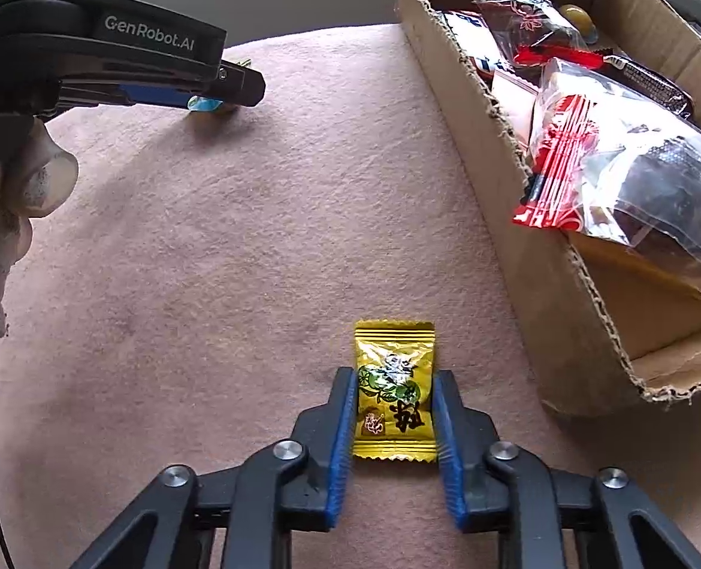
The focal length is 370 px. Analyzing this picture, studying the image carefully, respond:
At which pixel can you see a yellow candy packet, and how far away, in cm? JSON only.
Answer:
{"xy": [394, 388], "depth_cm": 11.6}

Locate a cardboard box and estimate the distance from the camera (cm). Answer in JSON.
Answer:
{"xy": [508, 160], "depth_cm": 8.4}

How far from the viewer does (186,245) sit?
0.500 ft

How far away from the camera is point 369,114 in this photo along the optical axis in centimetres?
16.6

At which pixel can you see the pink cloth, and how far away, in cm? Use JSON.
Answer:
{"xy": [207, 268], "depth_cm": 14.7}

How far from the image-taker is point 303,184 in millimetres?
156

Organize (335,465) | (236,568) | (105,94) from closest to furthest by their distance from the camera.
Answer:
1. (236,568)
2. (335,465)
3. (105,94)

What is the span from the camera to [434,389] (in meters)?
0.11

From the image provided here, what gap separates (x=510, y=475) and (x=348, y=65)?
0.675ft

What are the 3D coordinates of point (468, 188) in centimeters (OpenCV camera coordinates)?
(4.9, -4.1, 14.6)

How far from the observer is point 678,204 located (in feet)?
0.19

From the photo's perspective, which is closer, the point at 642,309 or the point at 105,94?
the point at 642,309

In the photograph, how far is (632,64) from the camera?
13.1 cm

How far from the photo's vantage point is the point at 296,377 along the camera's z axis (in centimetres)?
12.8

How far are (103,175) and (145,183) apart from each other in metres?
0.04

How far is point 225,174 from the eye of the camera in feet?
0.54

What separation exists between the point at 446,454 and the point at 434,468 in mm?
34

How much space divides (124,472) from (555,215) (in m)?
0.18

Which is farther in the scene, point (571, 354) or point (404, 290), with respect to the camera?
point (404, 290)

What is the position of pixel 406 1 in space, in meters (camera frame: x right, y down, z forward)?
(0.023, -0.140, 0.141)
